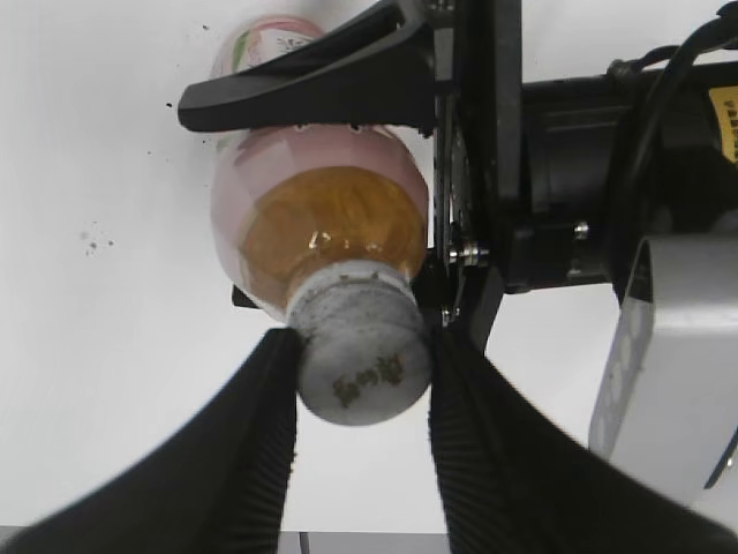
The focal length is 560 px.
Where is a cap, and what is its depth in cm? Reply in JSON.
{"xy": [360, 357], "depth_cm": 10.9}
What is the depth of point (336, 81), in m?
0.15
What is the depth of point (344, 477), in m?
0.50
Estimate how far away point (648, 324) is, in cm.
10.8
